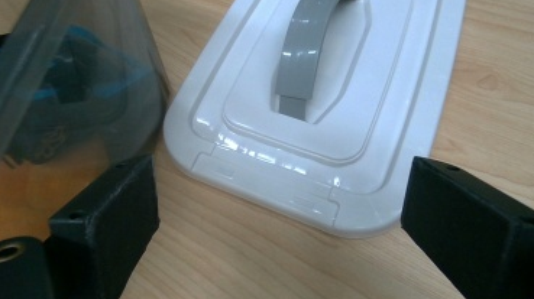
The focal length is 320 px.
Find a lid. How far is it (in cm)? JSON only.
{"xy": [303, 117], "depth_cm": 20.5}
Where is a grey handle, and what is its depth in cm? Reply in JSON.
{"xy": [306, 52], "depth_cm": 19.1}
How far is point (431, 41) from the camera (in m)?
0.222
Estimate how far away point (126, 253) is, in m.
0.079
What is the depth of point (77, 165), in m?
0.147
